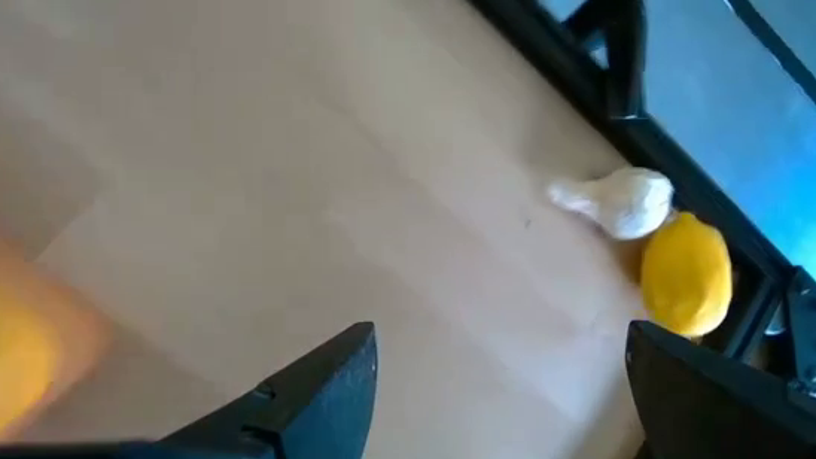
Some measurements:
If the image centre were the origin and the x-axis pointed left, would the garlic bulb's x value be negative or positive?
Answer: negative
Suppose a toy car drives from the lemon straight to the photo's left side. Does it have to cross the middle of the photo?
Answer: yes
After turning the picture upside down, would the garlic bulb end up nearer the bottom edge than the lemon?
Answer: yes
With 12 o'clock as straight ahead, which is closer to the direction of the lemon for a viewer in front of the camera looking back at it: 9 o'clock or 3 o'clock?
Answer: 9 o'clock
